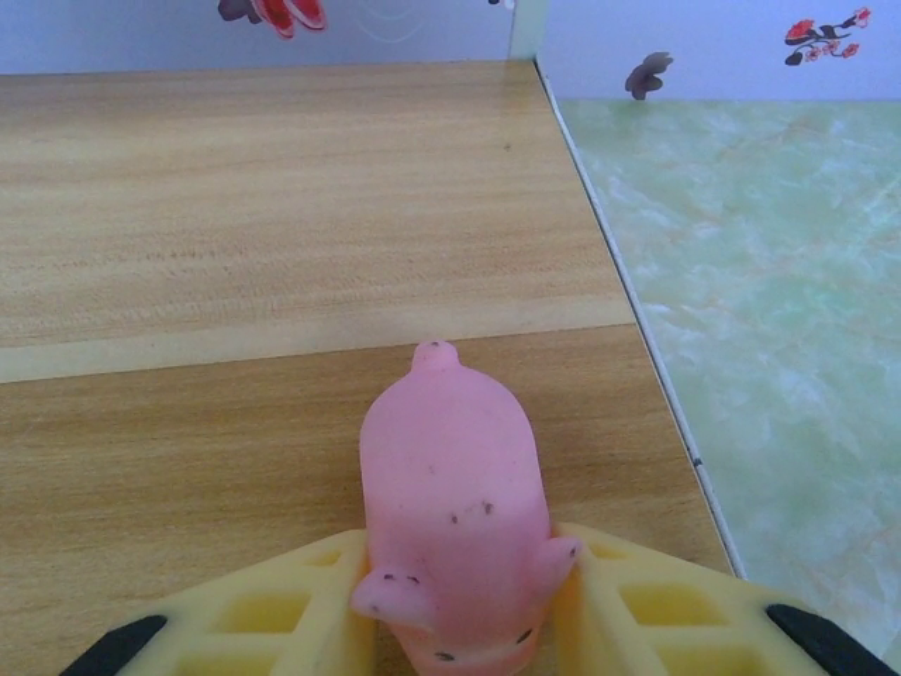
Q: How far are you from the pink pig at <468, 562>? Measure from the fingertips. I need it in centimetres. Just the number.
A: 2.0
